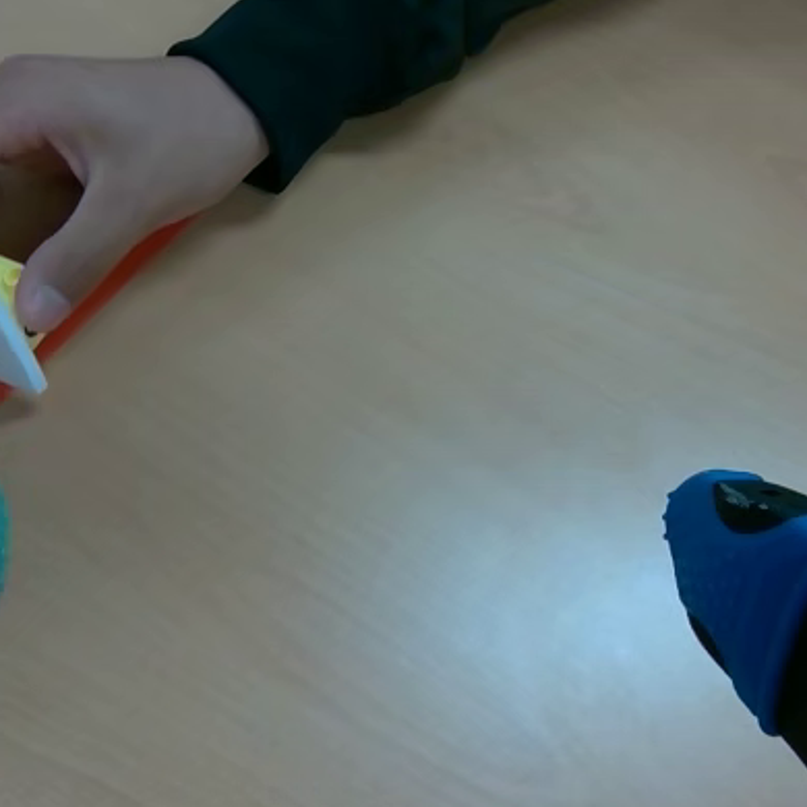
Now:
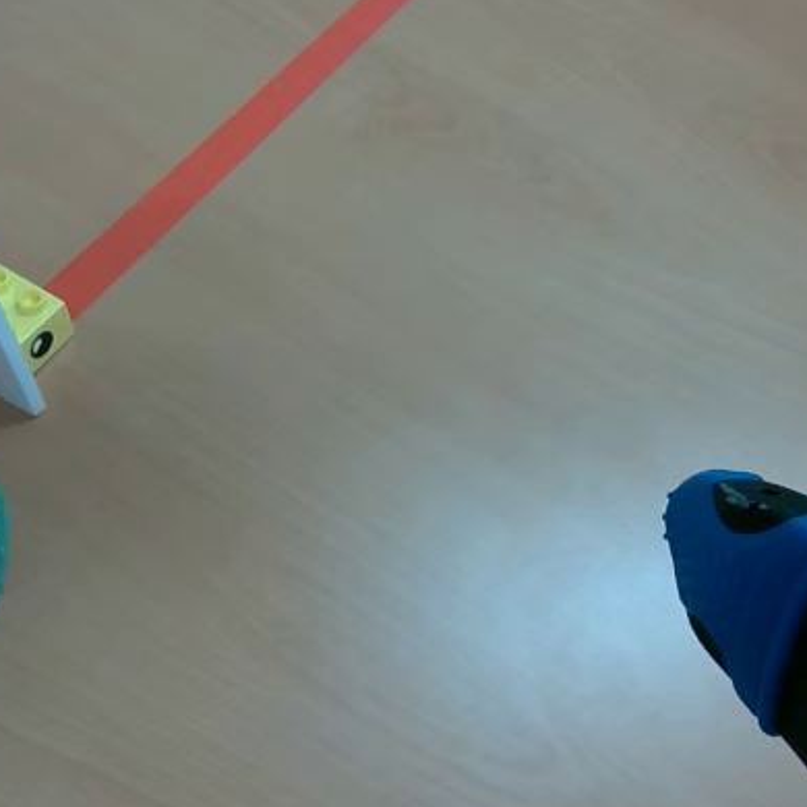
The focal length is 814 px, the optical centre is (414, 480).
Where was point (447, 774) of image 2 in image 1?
[448, 784]
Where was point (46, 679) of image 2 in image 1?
[48, 690]
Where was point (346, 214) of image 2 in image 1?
[346, 224]
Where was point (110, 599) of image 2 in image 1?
[112, 609]
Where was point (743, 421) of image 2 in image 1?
[739, 431]
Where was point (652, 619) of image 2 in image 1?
[650, 629]
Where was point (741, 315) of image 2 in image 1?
[737, 326]
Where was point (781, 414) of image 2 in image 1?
[776, 425]
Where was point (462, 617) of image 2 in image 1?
[462, 627]
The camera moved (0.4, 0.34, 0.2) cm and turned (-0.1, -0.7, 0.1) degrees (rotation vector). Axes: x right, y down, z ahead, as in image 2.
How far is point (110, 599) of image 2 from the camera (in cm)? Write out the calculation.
Match in image 1: (112, 609)
Lens distortion: small
Without the rotation = (112, 609) rotated by (0.1, 0.7, -0.1) degrees = (124, 607)
Shift in x = 124 − 110 = 14 px
Pixels from centre = 124 − 414 = -290 px
Depth = (focal length × move right − pixels from centre × move ahead) / shift = (814 × 0.4 − (-290) × 0.2) / 14 = (325.6 − (-58)) / 14 = 383.6 / 14 = 27.4 cm
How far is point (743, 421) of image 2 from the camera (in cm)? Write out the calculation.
Match in image 1: (739, 431)
Lens distortion: small
Without the rotation = (739, 431) rotated by (0.1, 0.7, -0.1) degrees = (751, 429)
Shift in x = 751 − 743 = 8 px, too small to triangulate
Estimated depth ≈ 35.1 cm
